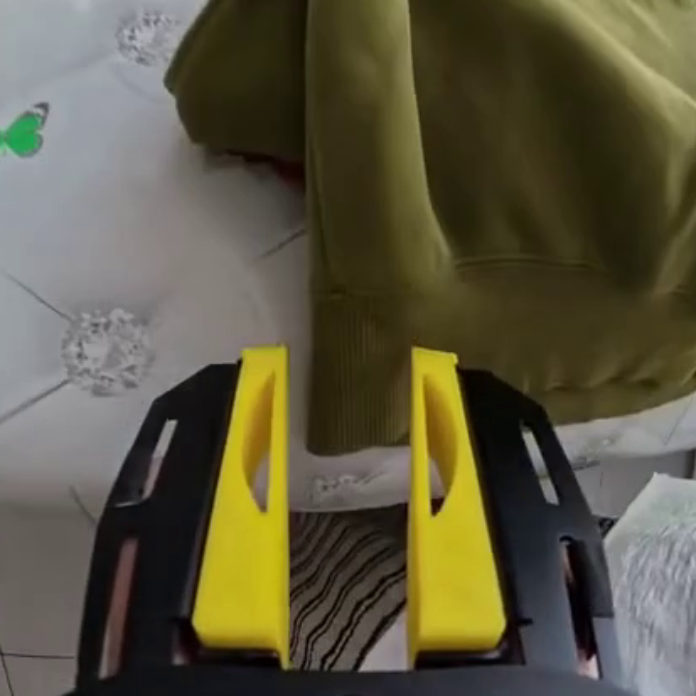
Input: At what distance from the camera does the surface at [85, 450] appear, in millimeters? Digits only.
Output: 165
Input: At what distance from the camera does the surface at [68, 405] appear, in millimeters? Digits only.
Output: 160
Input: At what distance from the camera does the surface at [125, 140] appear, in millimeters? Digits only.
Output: 172
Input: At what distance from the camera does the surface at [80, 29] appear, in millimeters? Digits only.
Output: 165
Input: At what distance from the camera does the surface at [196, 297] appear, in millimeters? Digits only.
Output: 177
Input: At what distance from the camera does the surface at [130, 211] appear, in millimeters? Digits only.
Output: 171
